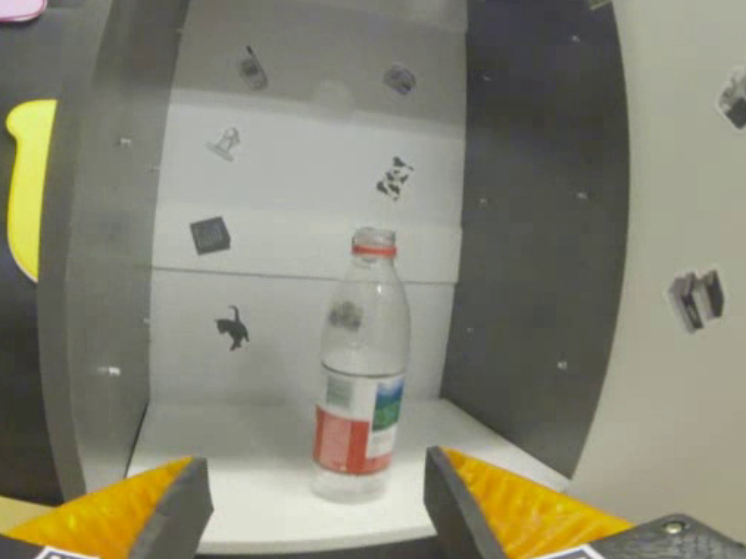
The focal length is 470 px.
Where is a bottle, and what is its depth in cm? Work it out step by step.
Position in the image: (370, 319)
Opposite edges: (322, 361), (405, 369)
Apparent size = √((405 − 322)² + (369 − 361)²) = 83 px
Actual size ≈ 5.6 cm
Depth = focal length × actual size / apparent size = 470 × 5.6 / 83 = 31.7 cm
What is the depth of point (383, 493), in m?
0.328
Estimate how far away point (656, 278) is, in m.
0.267
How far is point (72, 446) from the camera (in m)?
0.205
